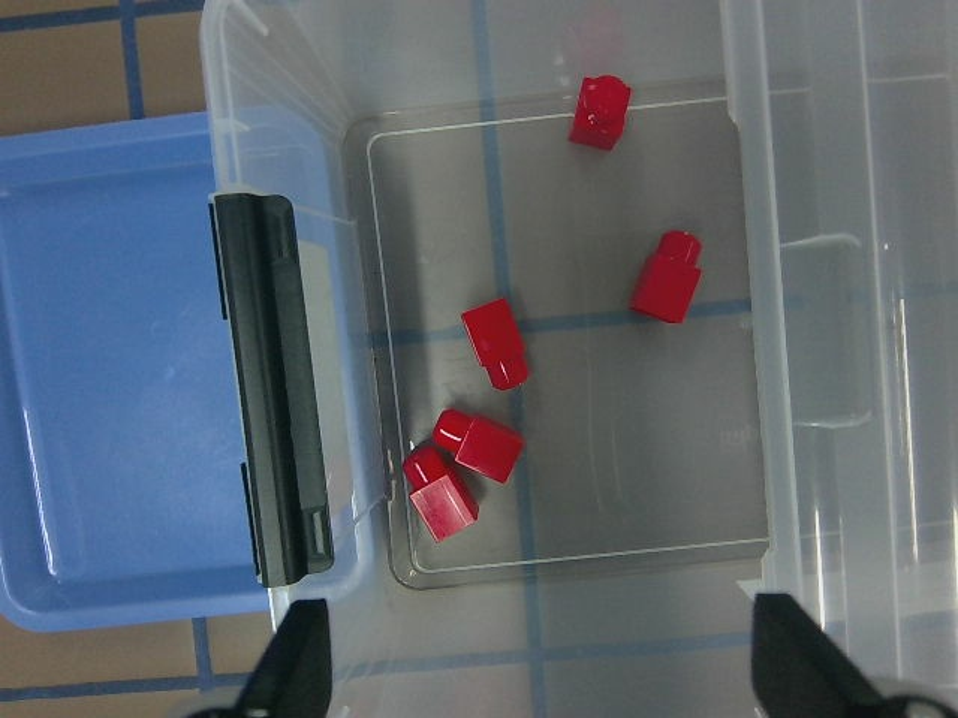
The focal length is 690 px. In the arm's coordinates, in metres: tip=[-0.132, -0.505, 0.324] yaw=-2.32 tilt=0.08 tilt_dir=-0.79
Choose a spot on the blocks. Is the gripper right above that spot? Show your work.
Blocks: at (494, 341)
Going straight down, the gripper lands at: (505, 437)
Offset right in the picture ~ -0.005 m
Offset up in the picture ~ 0.062 m
Picture right, in the arm's axes = (cos(yaw), sin(yaw)) = (cos(-2.32), sin(-2.32)) = (-0.681, -0.732)
Picture up, in the arm's axes = (-sin(yaw), cos(yaw)) = (0.732, -0.681)
Move = offset right * picture right + offset up * picture up = -0.005 * (-0.681, -0.732) + 0.062 * (0.732, -0.681) = (0.049, -0.039) m
New position = tip + move = (-0.132, -0.505) + (0.049, -0.039) = (-0.083, -0.544) m
Length of the move = sqrt(0.049**2 + (-0.039)**2) = 0.063 m
Lined up (within 0.02 m)? 0.063 >= 0.02, so no
